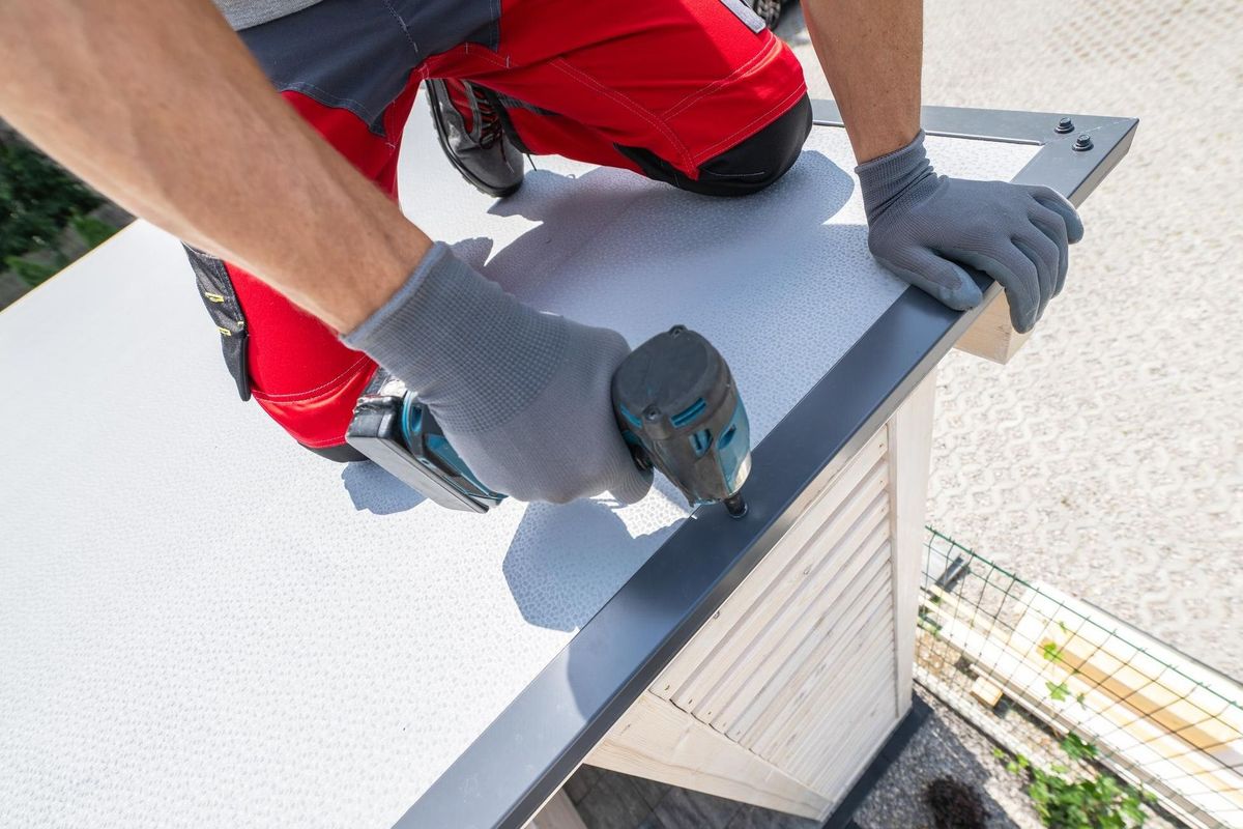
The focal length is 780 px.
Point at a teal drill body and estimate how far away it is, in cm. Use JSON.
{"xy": [645, 408], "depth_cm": 37.4}
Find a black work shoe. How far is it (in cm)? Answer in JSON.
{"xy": [477, 141], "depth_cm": 72.3}
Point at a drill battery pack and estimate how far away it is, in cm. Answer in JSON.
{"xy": [412, 447], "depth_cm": 45.8}
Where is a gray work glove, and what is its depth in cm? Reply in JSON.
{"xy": [506, 381], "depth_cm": 40.7}
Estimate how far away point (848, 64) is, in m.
0.533
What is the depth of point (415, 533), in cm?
54.2
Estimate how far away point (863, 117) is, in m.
0.548
